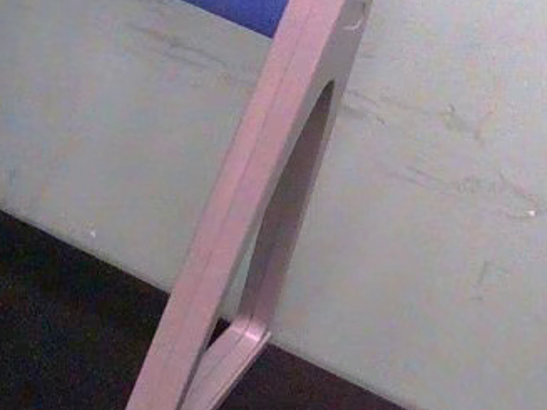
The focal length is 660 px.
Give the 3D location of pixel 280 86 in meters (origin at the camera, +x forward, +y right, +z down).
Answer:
(0.262, 0.003, -0.045)

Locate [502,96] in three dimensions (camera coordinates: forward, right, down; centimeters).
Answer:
(36.9, 12.8, -6.0)

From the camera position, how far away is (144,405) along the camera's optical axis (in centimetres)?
28.3

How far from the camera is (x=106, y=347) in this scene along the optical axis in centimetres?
38.3

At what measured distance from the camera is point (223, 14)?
0.905ft

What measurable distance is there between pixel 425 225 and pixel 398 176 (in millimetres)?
34

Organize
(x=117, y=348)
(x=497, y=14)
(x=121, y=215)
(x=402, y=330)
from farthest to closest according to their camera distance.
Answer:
(x=121, y=215) > (x=402, y=330) > (x=117, y=348) > (x=497, y=14)

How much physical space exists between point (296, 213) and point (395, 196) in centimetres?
7.4

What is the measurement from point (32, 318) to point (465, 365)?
26.8 centimetres

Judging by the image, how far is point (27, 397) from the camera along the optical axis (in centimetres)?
32.6

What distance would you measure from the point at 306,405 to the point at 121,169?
202 millimetres

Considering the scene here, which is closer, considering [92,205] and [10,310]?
[10,310]

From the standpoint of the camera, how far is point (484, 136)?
14.81 inches

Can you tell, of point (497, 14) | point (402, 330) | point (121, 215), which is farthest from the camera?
point (121, 215)

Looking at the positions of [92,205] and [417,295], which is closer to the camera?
[417,295]

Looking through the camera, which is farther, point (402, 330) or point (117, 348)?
point (402, 330)

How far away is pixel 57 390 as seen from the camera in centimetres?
33.7

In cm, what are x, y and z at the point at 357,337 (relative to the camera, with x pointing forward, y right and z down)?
(42.9, 5.6, 8.8)

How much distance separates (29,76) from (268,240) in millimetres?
210

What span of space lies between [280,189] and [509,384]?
0.196m

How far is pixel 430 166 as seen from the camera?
1.280ft

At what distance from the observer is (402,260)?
40.8cm

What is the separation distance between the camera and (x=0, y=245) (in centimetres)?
44.8
